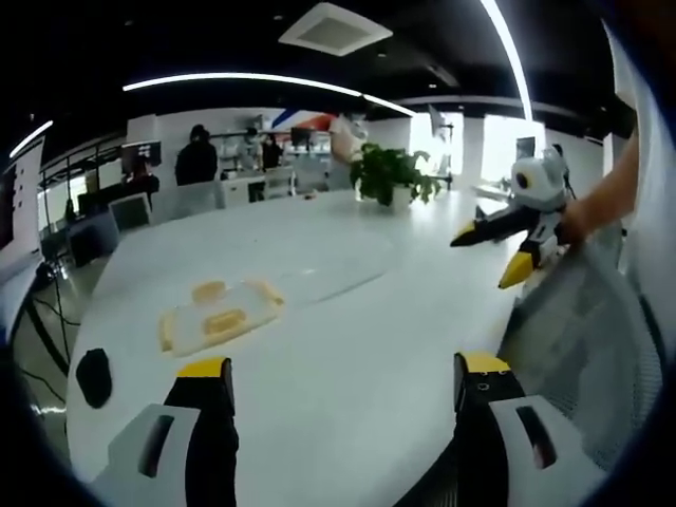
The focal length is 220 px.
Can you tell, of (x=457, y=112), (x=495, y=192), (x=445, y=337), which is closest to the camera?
(x=445, y=337)

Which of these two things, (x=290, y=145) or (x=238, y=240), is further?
(x=290, y=145)

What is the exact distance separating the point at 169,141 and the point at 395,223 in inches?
198.01

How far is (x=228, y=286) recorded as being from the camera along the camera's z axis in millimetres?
369

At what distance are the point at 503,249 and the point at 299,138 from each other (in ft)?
13.871

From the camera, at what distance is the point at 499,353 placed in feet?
0.736

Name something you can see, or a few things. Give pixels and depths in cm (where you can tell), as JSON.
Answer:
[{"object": "black mouse", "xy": [93, 376]}, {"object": "white table", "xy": [349, 338], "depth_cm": 27.2}, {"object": "clear plastic food container", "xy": [220, 315]}, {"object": "potted plant", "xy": [390, 174], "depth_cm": 78.6}]

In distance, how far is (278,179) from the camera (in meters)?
2.885

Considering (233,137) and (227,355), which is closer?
(227,355)

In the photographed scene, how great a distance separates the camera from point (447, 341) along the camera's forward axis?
10.17 inches

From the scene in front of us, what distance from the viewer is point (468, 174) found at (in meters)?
4.675

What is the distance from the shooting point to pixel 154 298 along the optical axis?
30.7cm

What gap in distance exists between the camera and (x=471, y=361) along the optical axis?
87mm

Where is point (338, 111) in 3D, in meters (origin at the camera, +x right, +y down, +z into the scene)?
(-0.137, -3.643, 4.909)

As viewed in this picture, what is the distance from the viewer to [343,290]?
1.228ft

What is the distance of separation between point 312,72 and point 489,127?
4.212 meters

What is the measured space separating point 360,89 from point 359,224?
516.1 cm

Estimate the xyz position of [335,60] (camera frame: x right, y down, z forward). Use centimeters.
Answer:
(-15.5, -350.4, 294.0)
